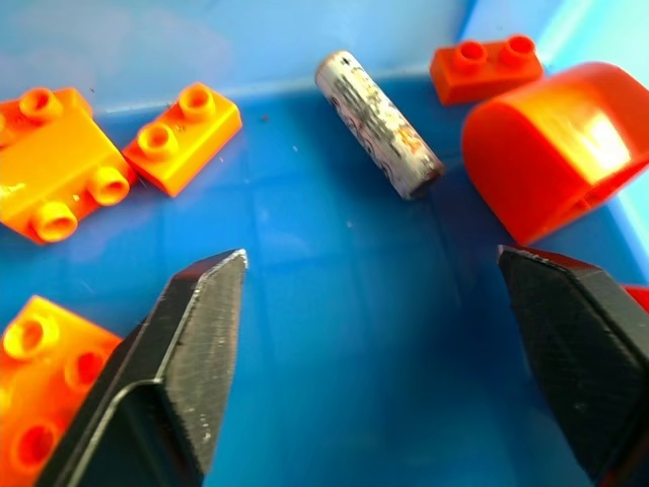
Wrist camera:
1. Where along the depth axis is the small silver-grey metal battery seen at [379, 139], counting from the camera (mm)? No need to be exact. Digits only.
112
2. Camera-to-shallow bright-blue plastic bin seen at [334, 303] range (mm)? No need to be exact. Digits only.
105
3. How far away from the viewer does the spot at pixel [220, 233] sit (mm)? No need to be exact. Digits only.
112
4. What's the range from the camera to the orange toy bricks seen at [185, 137] (mm)? No need to be exact. Digits only.
111
5. Hey, which is nearer the camera, the spot at pixel [541, 199] or the spot at pixel [247, 133]?
spot at pixel [541, 199]
